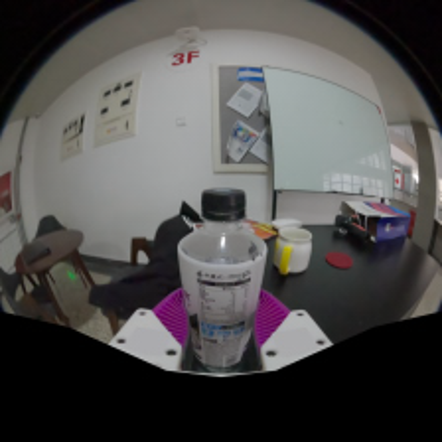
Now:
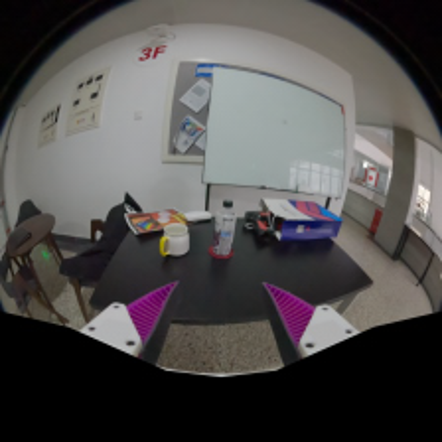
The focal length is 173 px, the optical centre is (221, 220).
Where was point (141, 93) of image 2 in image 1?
[181, 98]
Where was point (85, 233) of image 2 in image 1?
[123, 255]
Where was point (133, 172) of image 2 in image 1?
[179, 185]
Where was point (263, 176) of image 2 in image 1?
[332, 180]
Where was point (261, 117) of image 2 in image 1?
[320, 117]
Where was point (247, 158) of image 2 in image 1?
[316, 161]
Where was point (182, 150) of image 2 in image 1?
[236, 159]
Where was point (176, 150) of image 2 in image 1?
[229, 159]
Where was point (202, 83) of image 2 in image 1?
[247, 87]
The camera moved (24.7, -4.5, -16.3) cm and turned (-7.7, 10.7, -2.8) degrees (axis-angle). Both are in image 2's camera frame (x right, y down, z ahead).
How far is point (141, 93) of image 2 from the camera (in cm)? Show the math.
In image 1: (181, 98)
Lens distortion: too large to triangulate
Estimated depth ≈ 109.8 cm
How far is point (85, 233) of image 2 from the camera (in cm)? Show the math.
In image 1: (123, 255)
Lens distortion: too large to triangulate
Estimated depth ≈ 158.3 cm
